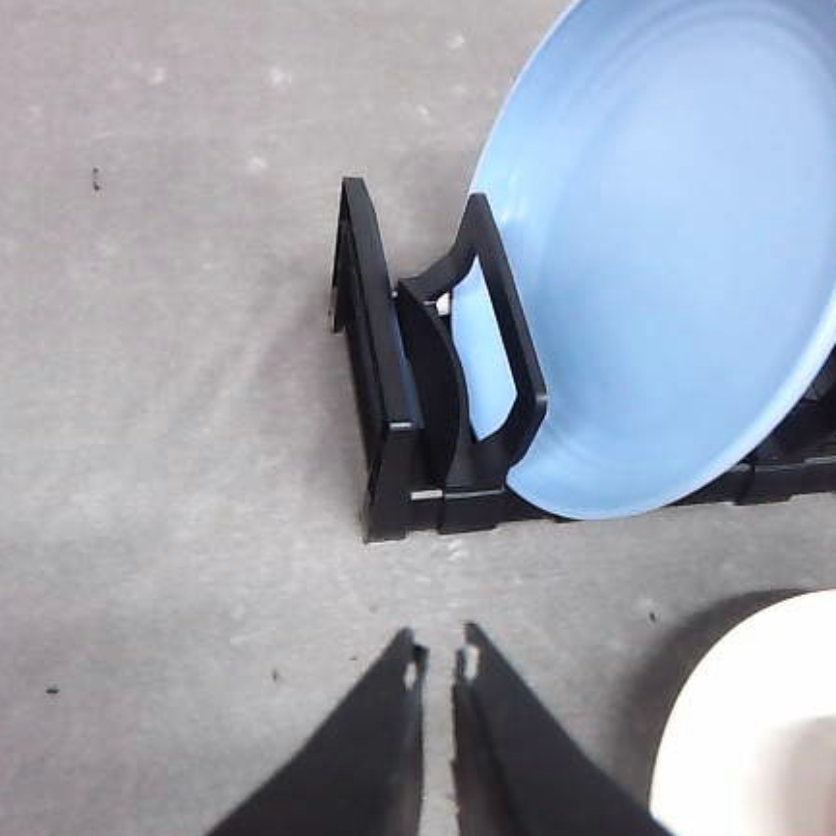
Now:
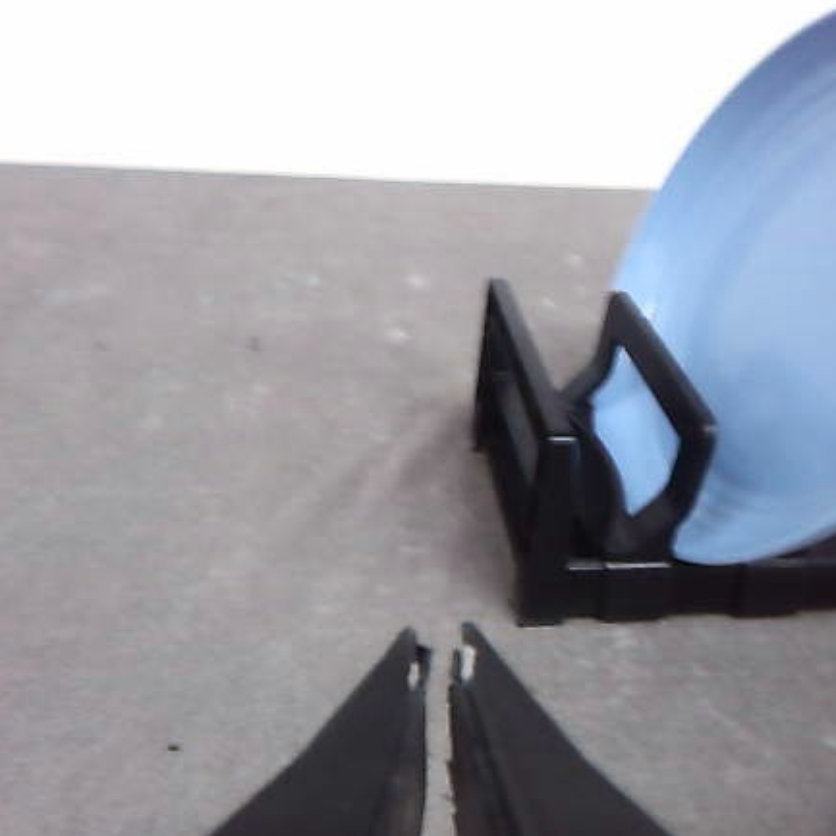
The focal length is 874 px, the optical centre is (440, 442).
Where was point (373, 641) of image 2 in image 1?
[233, 569]
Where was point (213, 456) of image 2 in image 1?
[61, 347]
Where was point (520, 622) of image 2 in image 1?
[366, 538]
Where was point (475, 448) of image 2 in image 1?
[334, 330]
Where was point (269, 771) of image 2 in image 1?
[140, 707]
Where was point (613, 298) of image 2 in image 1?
[471, 198]
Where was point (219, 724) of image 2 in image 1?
[92, 664]
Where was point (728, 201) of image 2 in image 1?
[599, 88]
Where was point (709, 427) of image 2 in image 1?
[541, 396]
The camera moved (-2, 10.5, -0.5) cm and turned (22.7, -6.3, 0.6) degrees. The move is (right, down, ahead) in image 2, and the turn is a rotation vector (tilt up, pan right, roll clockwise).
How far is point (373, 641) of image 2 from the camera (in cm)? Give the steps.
Match in image 1: (233, 569)
Lens distortion: small
Corrected for the turn = (233, 569) rotated by (-22.7, 6.3, -0.6) degrees = (314, 961)
Shift in y = 961 - 641 = 320 px
Pixels from centre = 961 - 442 = 519 px
Depth = (focal length * move down - pixels from centre * move ahead) / shift = (874 * 10.5 - 519 * (-0.5)) / 320 = (9177 - (-259.5)) / 320 = 9436.5 / 320 = 29.5 cm
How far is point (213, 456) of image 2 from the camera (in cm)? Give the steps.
Match in image 1: (61, 347)
Lens distortion: small
Corrected for the turn = (61, 347) rotated by (-22.7, 6.3, -0.6) degrees = (161, 701)
Shift in y = 701 - 456 = 245 px
Pixels from centre = 701 - 442 = 259 px
Depth = (focal length * move down - pixels from centre * move ahead) / shift = (874 * 10.5 - 259 * (-0.5)) / 245 = (9177 - (-129.5)) / 245 = 9306.5 / 245 = 38.0 cm
